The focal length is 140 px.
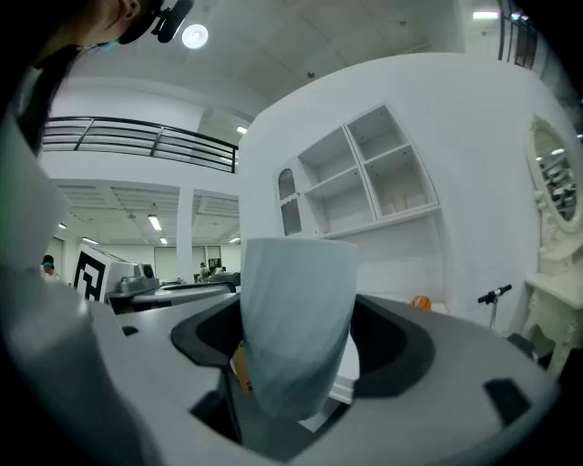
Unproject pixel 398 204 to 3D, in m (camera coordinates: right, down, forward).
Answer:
(0.533, -0.134, 0.590)

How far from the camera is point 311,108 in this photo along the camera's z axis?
3.940ft

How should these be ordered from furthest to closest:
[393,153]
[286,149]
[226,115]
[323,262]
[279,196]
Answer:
[226,115] → [286,149] → [279,196] → [393,153] → [323,262]

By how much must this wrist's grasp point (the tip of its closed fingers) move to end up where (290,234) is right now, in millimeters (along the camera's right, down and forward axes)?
(-13, -28, 890)

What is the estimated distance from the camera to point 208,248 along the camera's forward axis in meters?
5.439

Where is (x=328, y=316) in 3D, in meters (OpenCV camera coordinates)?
(0.017, 0.042, 0.060)

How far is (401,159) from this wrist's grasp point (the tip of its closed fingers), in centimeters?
87.4

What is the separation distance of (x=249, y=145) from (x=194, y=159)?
1152 mm

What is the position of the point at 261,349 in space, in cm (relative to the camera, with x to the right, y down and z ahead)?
(-1.7, 6.4, 6.1)

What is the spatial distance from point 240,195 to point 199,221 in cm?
209.6

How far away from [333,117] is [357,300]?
145.6cm

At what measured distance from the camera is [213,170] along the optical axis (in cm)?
216.4

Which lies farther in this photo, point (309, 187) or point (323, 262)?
point (309, 187)

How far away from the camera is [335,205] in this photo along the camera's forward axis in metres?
1.009

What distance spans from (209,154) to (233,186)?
956 millimetres

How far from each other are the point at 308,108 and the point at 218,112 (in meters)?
3.069

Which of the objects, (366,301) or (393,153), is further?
(393,153)

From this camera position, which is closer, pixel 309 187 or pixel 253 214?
pixel 309 187

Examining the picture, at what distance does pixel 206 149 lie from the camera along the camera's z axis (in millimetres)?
2388

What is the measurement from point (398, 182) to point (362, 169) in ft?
0.951

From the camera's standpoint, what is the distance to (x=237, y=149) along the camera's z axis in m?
2.738

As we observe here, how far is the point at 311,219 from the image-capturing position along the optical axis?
91.0cm

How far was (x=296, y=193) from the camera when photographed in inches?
37.32

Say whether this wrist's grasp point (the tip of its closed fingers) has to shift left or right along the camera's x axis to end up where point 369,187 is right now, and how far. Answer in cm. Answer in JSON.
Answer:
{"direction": "right", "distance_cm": 38.6}

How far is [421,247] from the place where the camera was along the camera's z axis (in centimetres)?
60.7

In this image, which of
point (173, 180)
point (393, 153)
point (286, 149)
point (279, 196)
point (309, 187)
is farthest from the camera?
point (173, 180)

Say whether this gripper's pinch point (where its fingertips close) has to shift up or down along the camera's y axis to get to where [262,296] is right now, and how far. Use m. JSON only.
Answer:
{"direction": "up", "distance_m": 0.022}
